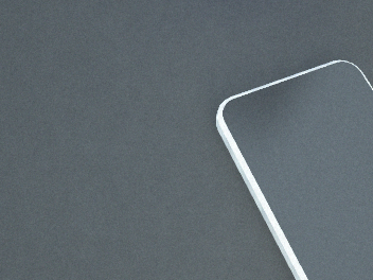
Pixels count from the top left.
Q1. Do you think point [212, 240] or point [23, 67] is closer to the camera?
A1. point [212, 240]

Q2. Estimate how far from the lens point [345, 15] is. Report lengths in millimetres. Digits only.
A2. 229

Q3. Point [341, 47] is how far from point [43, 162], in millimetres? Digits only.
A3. 147

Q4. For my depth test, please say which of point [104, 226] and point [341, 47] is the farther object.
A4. point [341, 47]

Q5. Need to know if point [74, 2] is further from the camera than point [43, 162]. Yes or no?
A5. yes

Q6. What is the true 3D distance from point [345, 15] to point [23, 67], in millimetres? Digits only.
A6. 155

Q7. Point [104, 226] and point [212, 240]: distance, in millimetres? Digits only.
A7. 42

